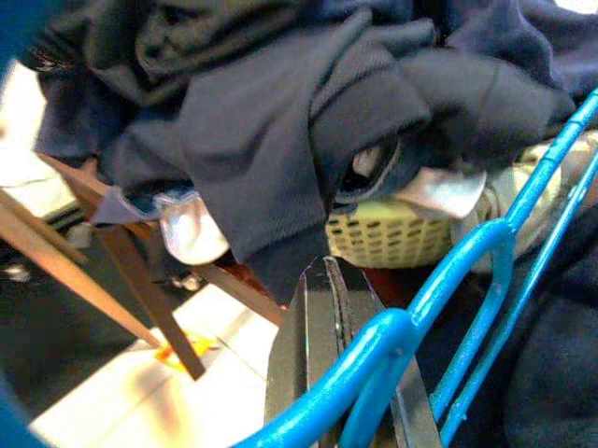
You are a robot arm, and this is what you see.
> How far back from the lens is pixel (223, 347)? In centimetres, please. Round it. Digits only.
106
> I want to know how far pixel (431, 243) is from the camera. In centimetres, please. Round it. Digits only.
20
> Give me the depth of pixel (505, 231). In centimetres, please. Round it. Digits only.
9
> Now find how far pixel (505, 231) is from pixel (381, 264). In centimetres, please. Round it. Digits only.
14
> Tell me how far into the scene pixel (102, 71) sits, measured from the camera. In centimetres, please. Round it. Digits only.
19
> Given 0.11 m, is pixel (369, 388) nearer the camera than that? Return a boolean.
true
